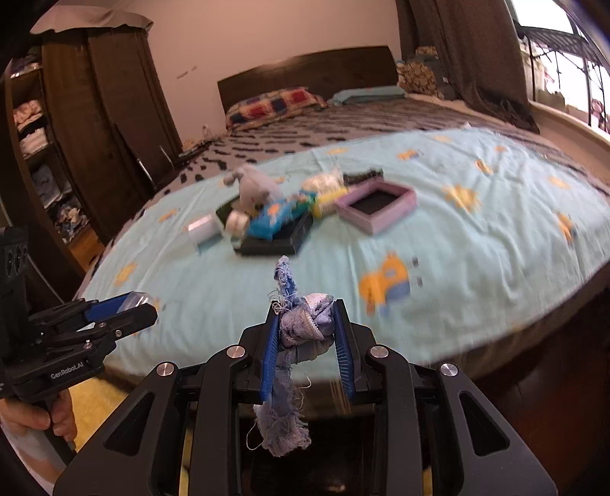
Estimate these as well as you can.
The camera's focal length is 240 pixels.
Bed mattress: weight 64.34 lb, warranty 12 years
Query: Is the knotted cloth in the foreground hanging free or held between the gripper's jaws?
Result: Held between the jaws
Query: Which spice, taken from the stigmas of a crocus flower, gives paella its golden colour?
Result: Saffron
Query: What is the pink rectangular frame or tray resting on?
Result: It is resting on the light blue sheet spread over the bed.
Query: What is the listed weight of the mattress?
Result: 64.34 lb
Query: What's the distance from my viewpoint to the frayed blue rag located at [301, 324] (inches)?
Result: 4.1 inches.
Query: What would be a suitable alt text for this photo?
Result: A gripper holds a knotted piece of cloth in front of a bed with a small pile of assorted items on it.
